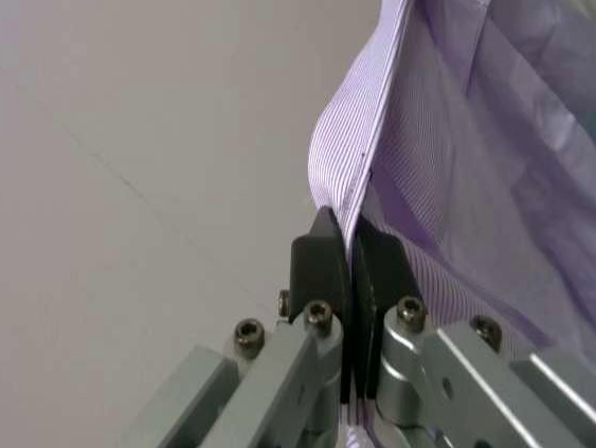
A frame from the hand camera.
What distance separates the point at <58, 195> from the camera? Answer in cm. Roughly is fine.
In camera coordinates, the point at <58, 195> has a depth of 50cm.
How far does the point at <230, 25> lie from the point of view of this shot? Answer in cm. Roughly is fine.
In this image, the depth of the point at <230, 25> is roughly 66cm.
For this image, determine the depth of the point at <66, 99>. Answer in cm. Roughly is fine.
The camera sees the point at <66, 99> at a depth of 52cm.
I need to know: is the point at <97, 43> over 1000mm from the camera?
no
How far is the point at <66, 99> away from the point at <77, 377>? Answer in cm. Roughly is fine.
As the crow flies, the point at <66, 99> to the point at <77, 377> is 31cm.
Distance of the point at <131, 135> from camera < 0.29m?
no
